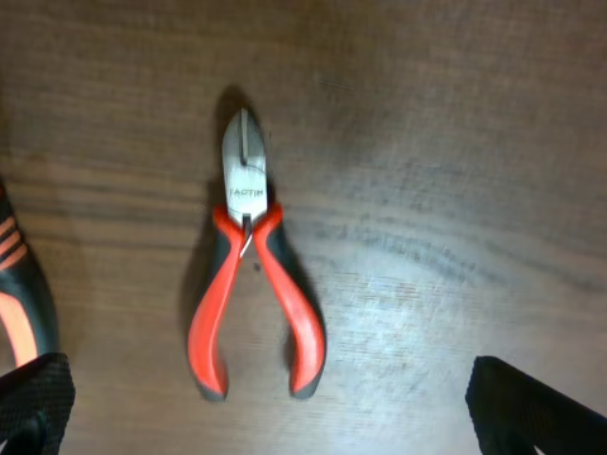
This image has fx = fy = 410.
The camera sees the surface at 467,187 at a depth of 0.14 m.
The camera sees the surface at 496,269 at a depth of 0.15 m.
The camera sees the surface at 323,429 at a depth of 0.19 m.
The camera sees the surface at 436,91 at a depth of 0.12 m.
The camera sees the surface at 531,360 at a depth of 0.18 m.
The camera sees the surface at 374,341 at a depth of 0.16 m.
